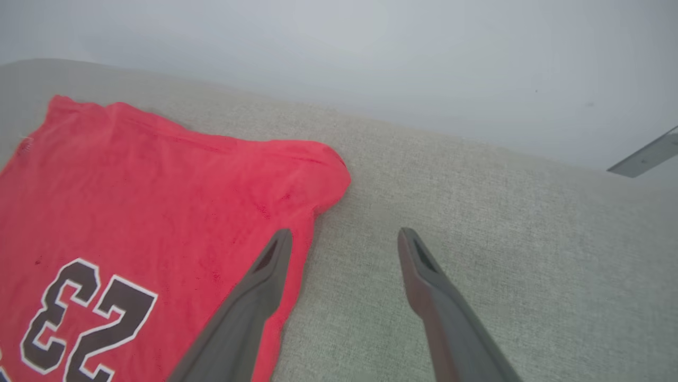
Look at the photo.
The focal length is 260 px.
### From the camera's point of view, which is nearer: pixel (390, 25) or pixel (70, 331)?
pixel (70, 331)

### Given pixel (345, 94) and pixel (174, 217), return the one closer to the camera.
pixel (174, 217)

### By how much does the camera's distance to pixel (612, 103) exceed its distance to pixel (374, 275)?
11.0cm

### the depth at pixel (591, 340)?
17.2cm

